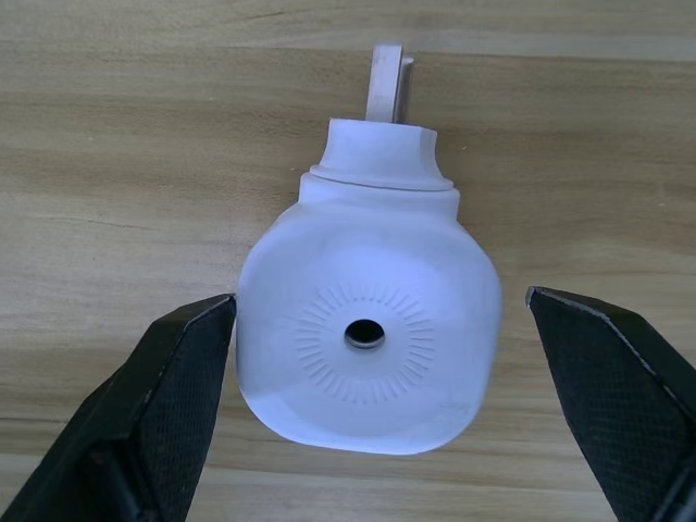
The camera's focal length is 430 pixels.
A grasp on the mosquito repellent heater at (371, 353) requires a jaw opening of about 48 millimeters.
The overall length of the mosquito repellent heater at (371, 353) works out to 89 millimeters.
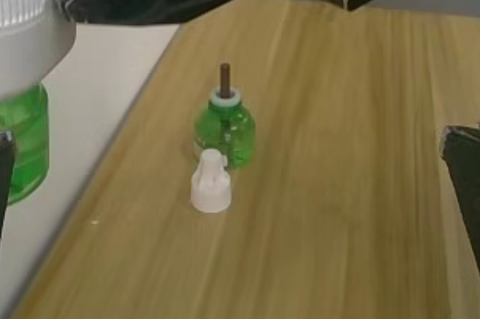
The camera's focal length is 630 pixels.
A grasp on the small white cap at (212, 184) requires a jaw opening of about 26 millimeters.
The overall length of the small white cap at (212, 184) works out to 42 millimeters.
